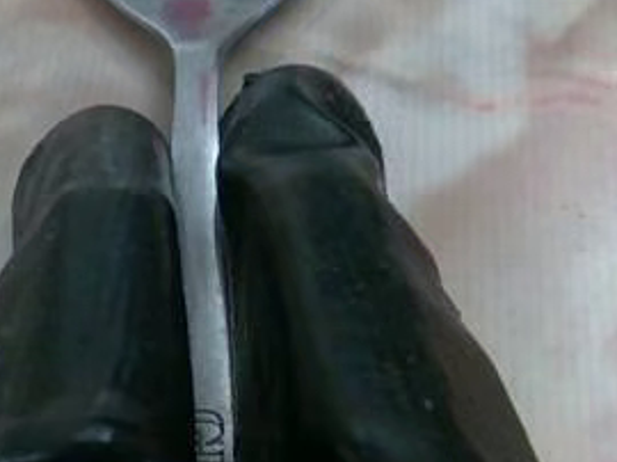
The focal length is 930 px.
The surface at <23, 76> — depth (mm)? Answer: Around 108 mm
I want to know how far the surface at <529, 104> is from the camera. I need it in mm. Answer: Around 113 mm
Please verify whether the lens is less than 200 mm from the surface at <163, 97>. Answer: Yes
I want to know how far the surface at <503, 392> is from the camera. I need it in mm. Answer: Around 88 mm
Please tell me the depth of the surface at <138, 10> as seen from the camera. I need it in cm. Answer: Around 12.0 cm
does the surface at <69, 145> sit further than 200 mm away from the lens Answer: No
